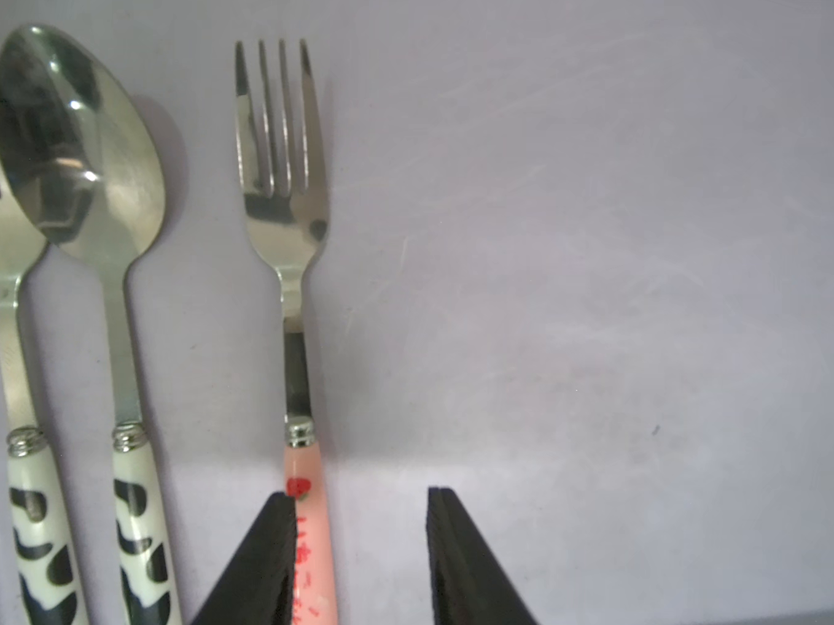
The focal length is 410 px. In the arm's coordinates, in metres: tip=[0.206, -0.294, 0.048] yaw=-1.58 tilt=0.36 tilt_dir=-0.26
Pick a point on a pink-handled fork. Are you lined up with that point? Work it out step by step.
Pink-handled fork: pixel (287, 202)
Going straight down, the gripper lands at: (353, 438)
Error right in the image ≈ -0.018 m
Error up in the image ≈ 0.069 m
Image right, in the arm's axes = (cos(yaw), sin(yaw)) = (cos(-1.58), sin(-1.58)) = (-0.009, -1.000)
Image up, in the arm's axes = (-sin(yaw), cos(yaw)) = (1.000, -0.009)
Move = error right * image right + error up * image up = -0.018 * (-0.009, -1.000) + 0.069 * (1.000, -0.009) = (0.069, 0.017) m
Goal = tip + move = (0.206, -0.294) + (0.069, 0.017) = (0.275, -0.277) m
Distance to move = sqrt(0.069^2 + 0.017^2) = 0.071 m
Lined up (within 0.02 m)? 0.071 >= 0.02, so no
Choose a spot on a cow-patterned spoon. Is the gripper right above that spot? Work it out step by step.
Cow-patterned spoon: pixel (78, 149)
Going straight down, the gripper lands at: (353, 438)
Error right in the image ≈ -0.068 m
Error up in the image ≈ 0.080 m
Image right, in the arm's axes = (cos(yaw), sin(yaw)) = (cos(-1.58), sin(-1.58)) = (-0.009, -1.000)
Image up, in the arm's axes = (-sin(yaw), cos(yaw)) = (1.000, -0.009)
Move = error right * image right + error up * image up = -0.068 * (-0.009, -1.000) + 0.080 * (1.000, -0.009) = (0.081, 0.067) m
Goal = tip + move = (0.206, -0.294) + (0.081, 0.067) = (0.287, -0.227) m
Distance to move = sqrt(0.081^2 + 0.067^2) = 0.105 m
Lined up (within 0.02 m)? 0.105 >= 0.02, so no
